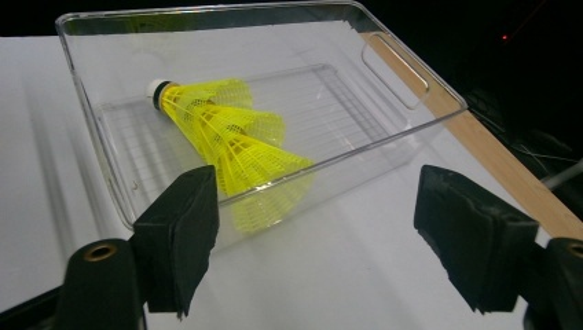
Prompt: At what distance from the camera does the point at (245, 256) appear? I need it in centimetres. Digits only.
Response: 20.5

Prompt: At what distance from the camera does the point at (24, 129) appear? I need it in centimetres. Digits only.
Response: 21.4

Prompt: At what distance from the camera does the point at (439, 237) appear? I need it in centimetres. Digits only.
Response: 8.4

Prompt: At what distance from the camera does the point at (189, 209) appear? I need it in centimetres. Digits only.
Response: 6.9

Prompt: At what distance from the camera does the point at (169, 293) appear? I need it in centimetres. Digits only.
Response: 6.5

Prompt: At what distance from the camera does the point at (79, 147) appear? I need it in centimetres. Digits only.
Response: 21.7

